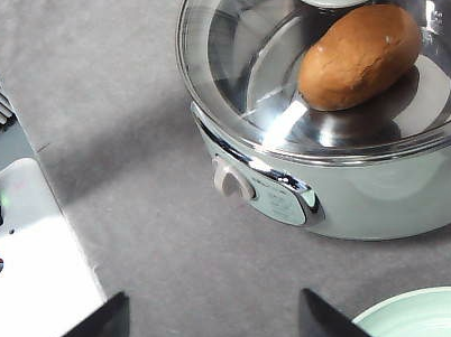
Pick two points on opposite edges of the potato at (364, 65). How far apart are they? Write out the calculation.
Real size ≈ 6.0 cm
Opposite edges: (329, 29), (387, 88)
Apparent size = sqrt((387 - 329)^2 + (88 - 29)^2) = 83 px
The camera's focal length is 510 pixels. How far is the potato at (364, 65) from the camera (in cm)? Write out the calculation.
Distance = focal length * real size / apparent size = 510 * 6.0 / 83 = 36.9 cm
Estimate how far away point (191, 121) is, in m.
0.499
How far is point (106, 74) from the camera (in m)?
0.566
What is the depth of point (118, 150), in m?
0.512
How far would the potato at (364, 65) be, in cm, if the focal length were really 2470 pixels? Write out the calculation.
Distance = focal length * real size / apparent size = 2470 * 6.0 / 83 = 178.6 cm
